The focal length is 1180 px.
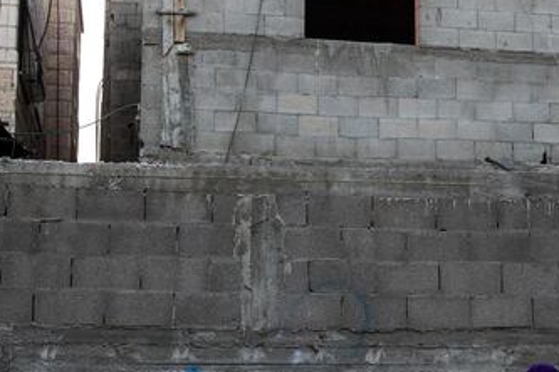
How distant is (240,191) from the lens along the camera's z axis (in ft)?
26.4

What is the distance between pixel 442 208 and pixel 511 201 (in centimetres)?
51

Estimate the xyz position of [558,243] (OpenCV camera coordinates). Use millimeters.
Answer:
(1967, 409, 8209)

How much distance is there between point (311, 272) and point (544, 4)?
4732 millimetres

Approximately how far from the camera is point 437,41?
440 inches

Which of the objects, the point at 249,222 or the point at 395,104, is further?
the point at 395,104

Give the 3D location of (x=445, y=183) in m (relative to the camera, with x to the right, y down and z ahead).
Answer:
(1.16, -0.02, 8.20)

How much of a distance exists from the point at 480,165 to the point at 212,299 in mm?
3880

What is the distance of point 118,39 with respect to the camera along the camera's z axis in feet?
52.6

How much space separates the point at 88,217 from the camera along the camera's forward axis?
792 centimetres

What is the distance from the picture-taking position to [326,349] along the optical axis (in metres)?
7.89

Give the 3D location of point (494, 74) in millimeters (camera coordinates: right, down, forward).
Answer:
(2049, -1068, 11172)

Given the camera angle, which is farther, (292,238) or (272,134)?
(272,134)

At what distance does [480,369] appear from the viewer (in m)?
7.97

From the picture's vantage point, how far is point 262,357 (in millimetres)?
7846

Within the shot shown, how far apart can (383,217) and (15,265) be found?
8.02 ft

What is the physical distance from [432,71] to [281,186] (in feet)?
11.6

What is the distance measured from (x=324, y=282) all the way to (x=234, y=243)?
66 centimetres

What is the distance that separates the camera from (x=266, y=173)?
8.07 m

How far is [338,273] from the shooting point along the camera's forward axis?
8.02 metres

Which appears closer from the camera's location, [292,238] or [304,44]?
[292,238]
